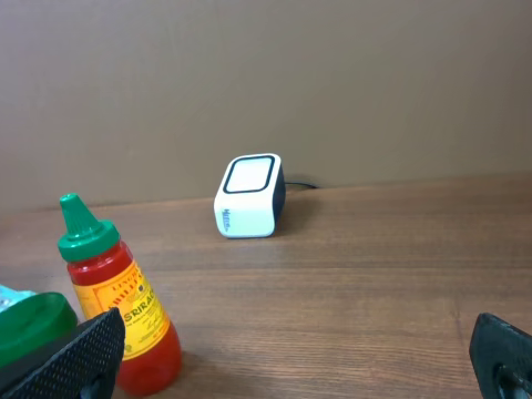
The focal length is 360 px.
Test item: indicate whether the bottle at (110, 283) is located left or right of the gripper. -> Left.
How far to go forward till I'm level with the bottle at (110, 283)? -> 14.1 cm.
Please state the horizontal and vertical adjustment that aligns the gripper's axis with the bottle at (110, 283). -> Left 13.9 cm and down 9.5 cm.
